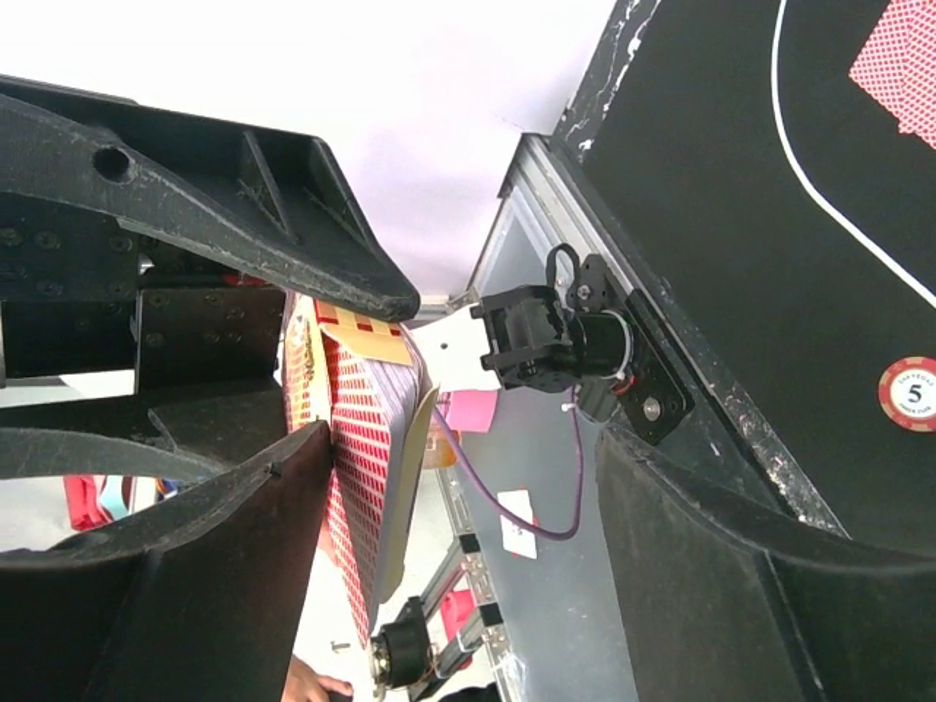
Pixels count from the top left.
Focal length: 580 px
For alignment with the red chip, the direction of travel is right.
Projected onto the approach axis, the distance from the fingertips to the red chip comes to 10.9 centimetres.
